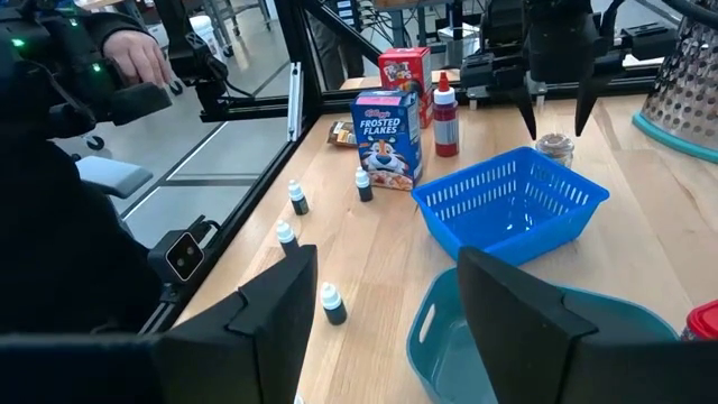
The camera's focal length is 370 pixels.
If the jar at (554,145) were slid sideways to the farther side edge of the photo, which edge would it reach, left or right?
left
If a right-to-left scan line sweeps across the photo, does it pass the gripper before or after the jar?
after
